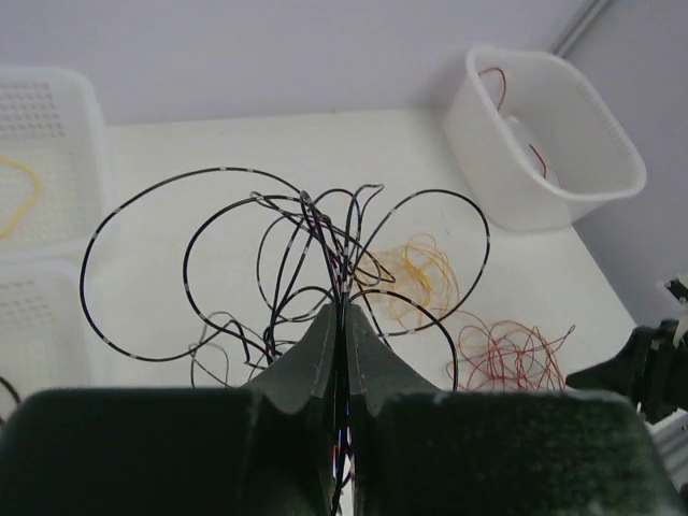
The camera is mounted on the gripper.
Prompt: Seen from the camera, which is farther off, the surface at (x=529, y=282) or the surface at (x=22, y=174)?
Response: The surface at (x=529, y=282).

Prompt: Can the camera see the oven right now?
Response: No.

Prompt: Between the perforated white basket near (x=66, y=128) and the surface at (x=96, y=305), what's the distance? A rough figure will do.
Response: 26 cm.

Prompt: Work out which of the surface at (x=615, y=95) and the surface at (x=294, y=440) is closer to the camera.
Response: The surface at (x=294, y=440).

